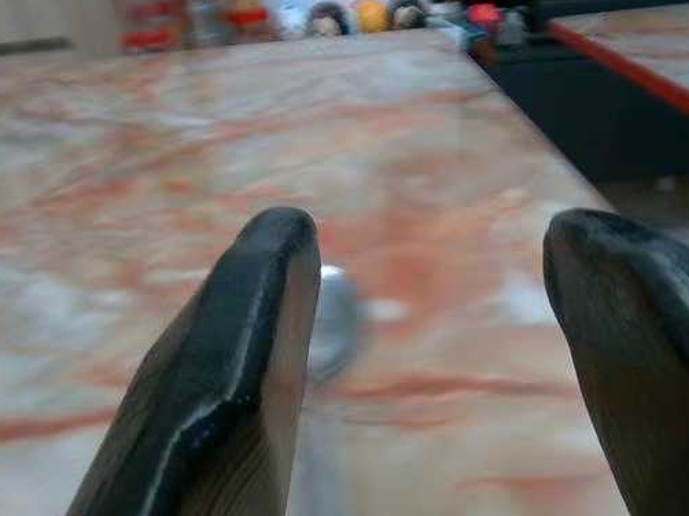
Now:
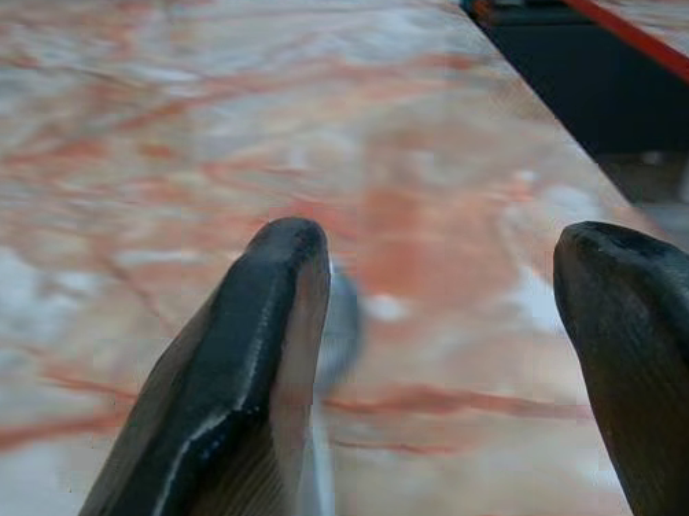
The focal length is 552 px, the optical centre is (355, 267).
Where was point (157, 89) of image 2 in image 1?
[177, 134]
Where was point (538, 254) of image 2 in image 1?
[527, 259]
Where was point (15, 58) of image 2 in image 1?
[50, 113]
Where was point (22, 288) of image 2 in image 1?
[63, 306]
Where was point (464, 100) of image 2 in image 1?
[461, 130]
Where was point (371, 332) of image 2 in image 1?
[372, 330]
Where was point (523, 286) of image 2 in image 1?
[513, 286]
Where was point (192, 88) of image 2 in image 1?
[210, 131]
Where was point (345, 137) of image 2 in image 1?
[350, 167]
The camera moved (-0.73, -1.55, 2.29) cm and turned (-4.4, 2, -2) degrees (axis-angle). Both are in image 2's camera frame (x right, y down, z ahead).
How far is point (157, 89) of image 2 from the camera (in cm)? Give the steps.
Match in image 1: (177, 134)
Lens distortion: small
With the camera's turn undone = (177, 134) rotated by (4.4, -2, 2) degrees = (157, 80)
Disparity in y = 80 - 89 = -9 px, too small to triangulate
Estimated depth: about 42.6 cm
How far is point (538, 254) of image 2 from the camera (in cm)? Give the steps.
Match in image 1: (527, 259)
Lens distortion: small
With the camera's turn undone = (527, 259) rotated by (4.4, -2, 2) degrees = (508, 222)
Disparity in y = 222 - 254 = -32 px
Pixels from centre = 222 - 267 = -45 px
Depth = (focal length * move down - pixels from centre * move ahead) / disparity = (552 * (-1.55) - (-45) * 2.29) / (-32) = (-855.6 - (-103.05)) / (-32) = -752.55 / (-32) = 23.5 cm
